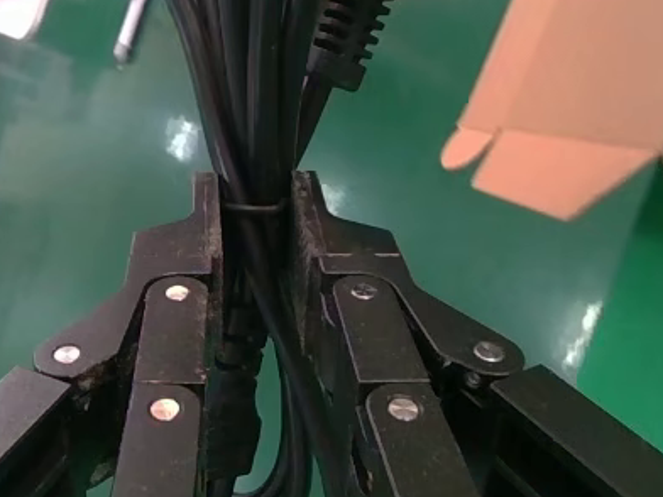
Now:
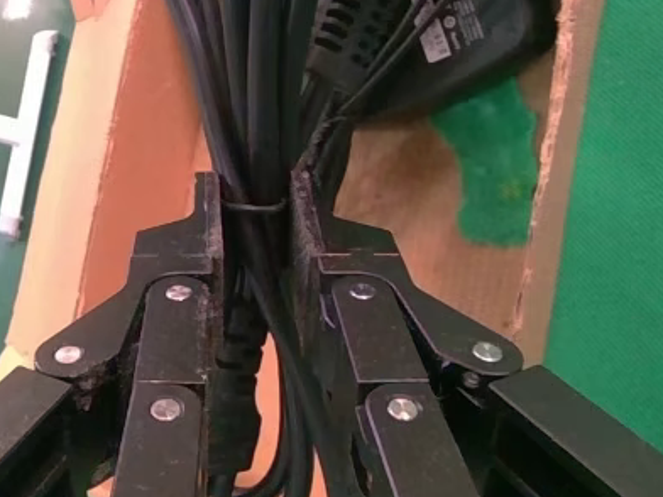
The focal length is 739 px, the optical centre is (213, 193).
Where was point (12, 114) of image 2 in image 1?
hidden
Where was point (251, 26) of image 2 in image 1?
moved
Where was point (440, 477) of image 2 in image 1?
on the gripper
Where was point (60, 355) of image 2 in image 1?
on the gripper
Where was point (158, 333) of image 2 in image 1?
on the gripper
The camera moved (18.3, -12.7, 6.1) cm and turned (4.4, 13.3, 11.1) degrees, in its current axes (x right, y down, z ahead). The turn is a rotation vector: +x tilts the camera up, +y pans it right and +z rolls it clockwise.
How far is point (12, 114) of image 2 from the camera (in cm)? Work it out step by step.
Match in image 1: hidden, so can't triangulate
Depth by eye ≈ 184.0 cm
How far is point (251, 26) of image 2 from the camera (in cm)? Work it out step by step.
Match in image 1: it moved, so can't triangulate
Depth by eye ≈ 14.2 cm
